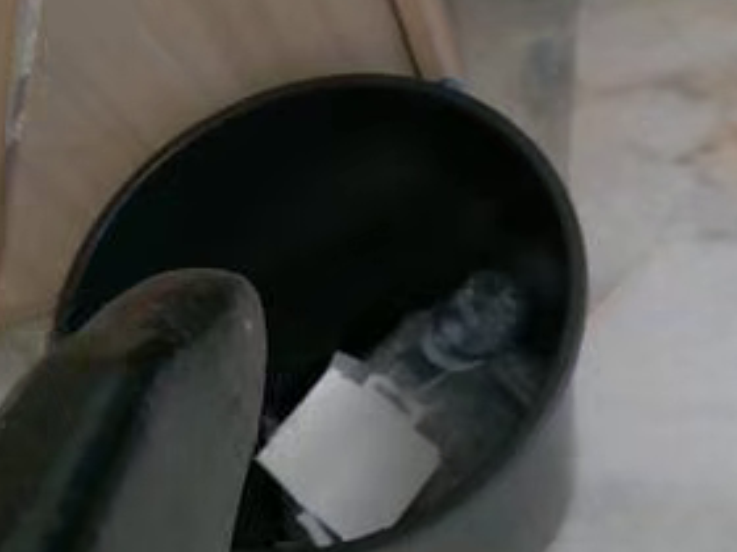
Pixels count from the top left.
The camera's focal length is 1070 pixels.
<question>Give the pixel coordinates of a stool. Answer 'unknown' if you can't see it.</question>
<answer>unknown</answer>
